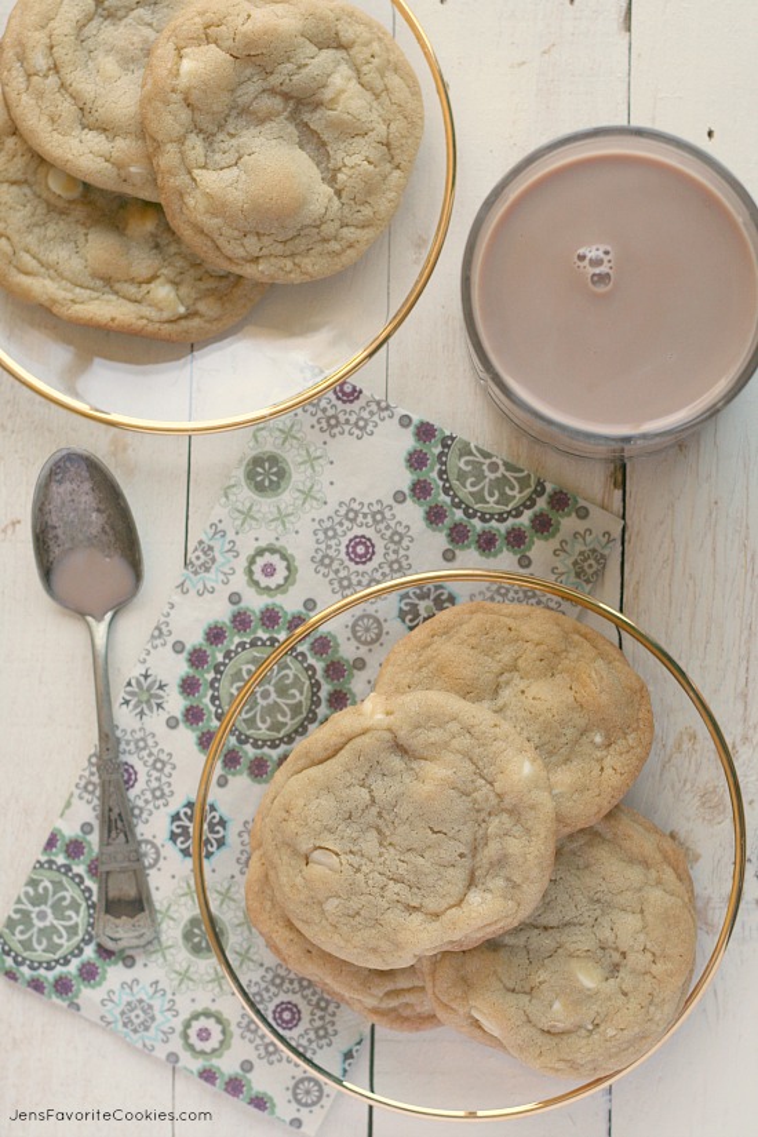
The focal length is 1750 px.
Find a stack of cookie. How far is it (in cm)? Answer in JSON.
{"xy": [485, 846], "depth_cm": 48.7}
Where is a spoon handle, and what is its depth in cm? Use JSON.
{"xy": [116, 830], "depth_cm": 55.4}
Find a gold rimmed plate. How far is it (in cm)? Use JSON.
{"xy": [305, 702], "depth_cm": 53.7}
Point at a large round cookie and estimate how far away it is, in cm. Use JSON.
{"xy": [410, 830], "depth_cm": 49.0}
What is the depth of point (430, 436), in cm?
55.9
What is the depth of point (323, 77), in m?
0.490
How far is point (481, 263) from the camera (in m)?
0.510
